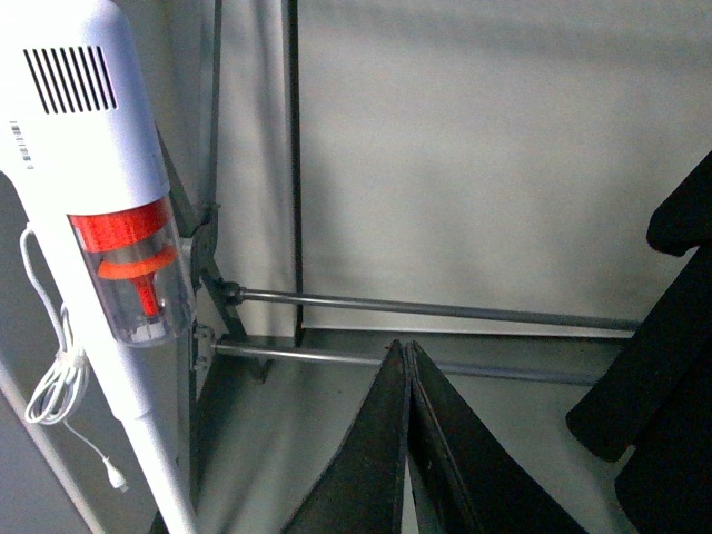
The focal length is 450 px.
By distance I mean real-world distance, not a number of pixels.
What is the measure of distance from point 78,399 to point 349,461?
1.795 ft

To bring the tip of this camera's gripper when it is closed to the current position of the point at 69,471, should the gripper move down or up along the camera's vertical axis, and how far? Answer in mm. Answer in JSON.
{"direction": "down", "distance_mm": 259}

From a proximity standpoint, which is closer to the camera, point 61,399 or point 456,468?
point 456,468

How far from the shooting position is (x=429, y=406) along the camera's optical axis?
77 millimetres

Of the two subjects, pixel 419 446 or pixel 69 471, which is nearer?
pixel 419 446

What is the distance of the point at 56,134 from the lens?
0.346 metres

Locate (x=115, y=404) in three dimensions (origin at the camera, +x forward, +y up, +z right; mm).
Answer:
(506, -151, -276)

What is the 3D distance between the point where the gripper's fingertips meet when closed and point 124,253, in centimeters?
38.6

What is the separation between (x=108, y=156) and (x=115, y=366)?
0.236m

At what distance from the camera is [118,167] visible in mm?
373

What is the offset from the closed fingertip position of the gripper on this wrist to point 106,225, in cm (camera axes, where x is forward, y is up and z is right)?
(29.1, 6.4, -23.1)

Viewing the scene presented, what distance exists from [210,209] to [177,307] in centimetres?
38.9

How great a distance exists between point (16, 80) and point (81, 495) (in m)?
0.595

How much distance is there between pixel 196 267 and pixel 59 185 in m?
0.436

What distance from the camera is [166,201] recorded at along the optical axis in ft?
1.406

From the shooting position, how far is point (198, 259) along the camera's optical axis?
2.646 ft

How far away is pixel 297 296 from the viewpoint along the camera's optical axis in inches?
38.76

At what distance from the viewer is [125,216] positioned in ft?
1.292

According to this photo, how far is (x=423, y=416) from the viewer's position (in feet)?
0.251

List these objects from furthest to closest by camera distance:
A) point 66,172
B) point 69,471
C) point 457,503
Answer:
1. point 69,471
2. point 66,172
3. point 457,503

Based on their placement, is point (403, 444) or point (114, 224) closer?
point (403, 444)

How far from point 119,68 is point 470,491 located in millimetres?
401

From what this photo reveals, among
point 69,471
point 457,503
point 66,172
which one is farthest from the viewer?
point 69,471

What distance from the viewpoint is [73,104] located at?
1.103 ft

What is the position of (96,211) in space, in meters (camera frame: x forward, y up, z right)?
(0.381, 0.053, -0.225)

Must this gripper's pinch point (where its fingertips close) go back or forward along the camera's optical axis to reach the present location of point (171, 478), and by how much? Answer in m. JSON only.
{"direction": "forward", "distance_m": 0.489}

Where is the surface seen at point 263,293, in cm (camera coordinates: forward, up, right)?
(98.6, -4.4, -20.5)
